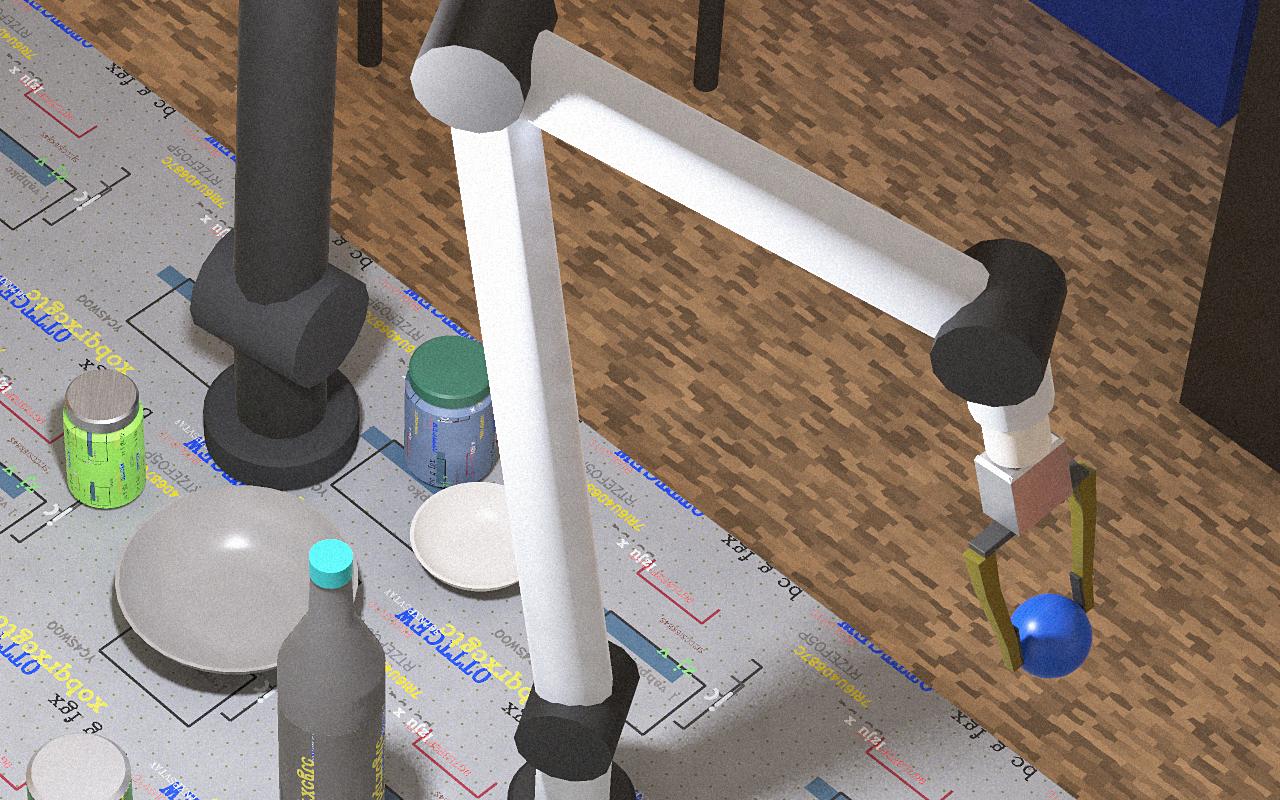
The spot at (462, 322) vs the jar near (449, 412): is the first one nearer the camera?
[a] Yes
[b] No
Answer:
b
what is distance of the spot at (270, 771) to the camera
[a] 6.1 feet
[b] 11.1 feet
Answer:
b
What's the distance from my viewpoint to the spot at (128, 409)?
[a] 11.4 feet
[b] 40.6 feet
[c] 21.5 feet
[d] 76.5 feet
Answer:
a
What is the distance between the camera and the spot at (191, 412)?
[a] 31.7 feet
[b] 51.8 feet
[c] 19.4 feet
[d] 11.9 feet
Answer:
d
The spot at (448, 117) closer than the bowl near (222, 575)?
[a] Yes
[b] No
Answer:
a
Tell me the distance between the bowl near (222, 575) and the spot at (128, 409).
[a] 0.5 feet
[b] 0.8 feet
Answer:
a
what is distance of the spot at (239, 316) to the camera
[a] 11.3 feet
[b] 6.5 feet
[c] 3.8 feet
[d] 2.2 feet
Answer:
a
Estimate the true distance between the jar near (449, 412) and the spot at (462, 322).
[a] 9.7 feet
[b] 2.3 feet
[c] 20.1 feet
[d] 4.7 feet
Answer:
d
